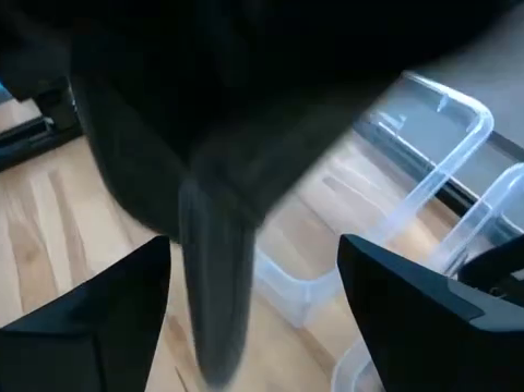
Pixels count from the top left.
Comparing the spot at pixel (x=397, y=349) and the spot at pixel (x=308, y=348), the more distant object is the spot at pixel (x=308, y=348).
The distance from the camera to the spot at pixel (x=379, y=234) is 43 cm.
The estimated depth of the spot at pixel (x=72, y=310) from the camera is 6 cm.
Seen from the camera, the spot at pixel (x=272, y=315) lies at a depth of 38 cm.
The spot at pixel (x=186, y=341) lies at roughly 37 cm from the camera.
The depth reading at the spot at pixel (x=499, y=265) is 22 cm.
